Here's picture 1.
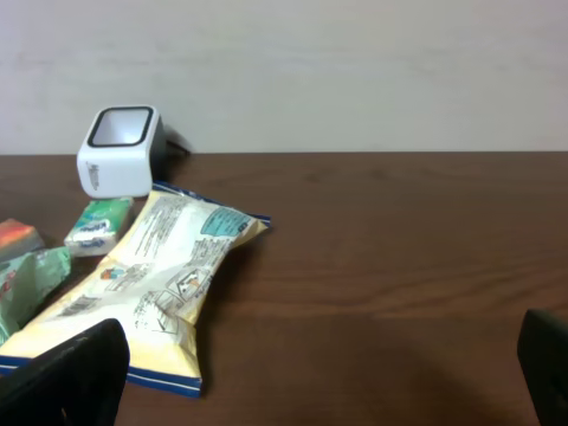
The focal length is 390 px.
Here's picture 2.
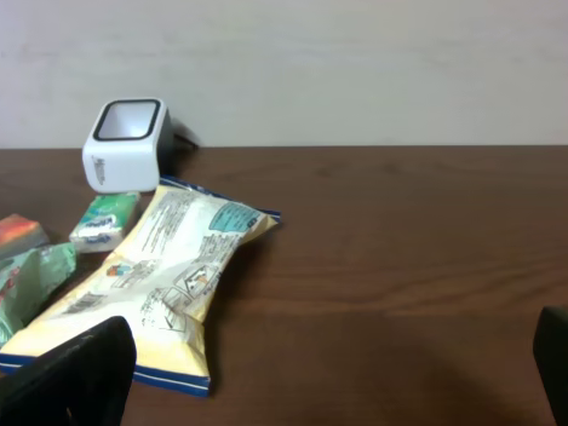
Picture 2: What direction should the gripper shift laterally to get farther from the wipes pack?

Right

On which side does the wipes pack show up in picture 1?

Left

